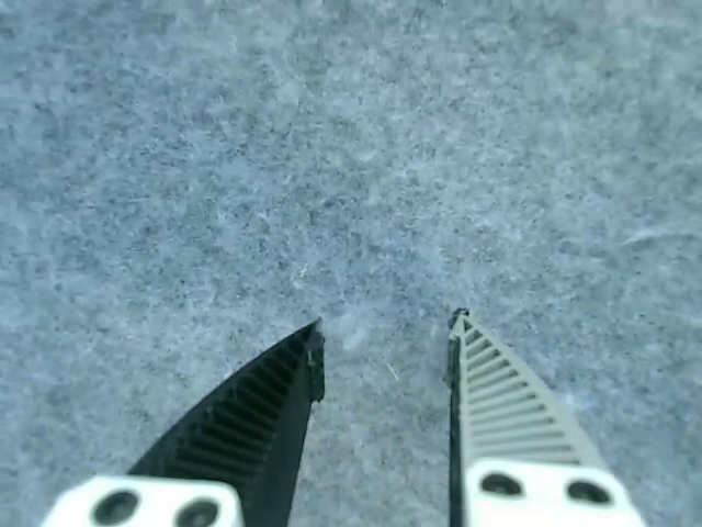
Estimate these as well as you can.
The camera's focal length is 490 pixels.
Relative to the camera, the spot at 403,335 sits at a depth of 5.4 inches.
The spot at 426,49 lies at a distance from the spot at 264,22 of about 1.7 inches.
The scene depth at the spot at 256,243 is 5.4 inches.
The depth of the spot at 264,22 is 5.1 inches.
In this image, the spot at 129,428 is behind the spot at 512,41 by roughly 0.8 inches.
The spot at 426,49 is at a depth of 5.0 inches.
The spot at 189,401 is at a depth of 5.7 inches.
The direct distance between the spot at 189,401 and the spot at 403,335 works out to 2.6 inches.
